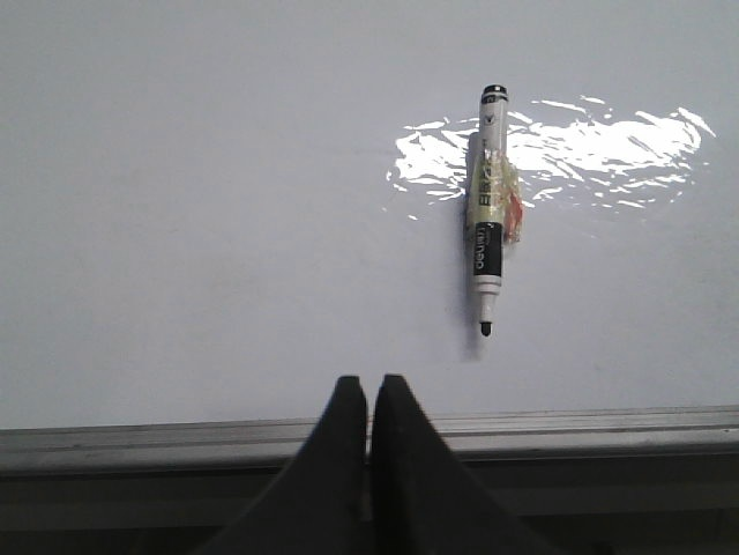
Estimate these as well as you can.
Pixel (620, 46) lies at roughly 36 centimetres from the camera.
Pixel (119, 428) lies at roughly 28 centimetres from the camera.
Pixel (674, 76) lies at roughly 35 centimetres from the camera.
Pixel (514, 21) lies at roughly 36 centimetres from the camera.
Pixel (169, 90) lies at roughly 35 centimetres from the camera.
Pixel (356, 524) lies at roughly 7 centimetres from the camera.
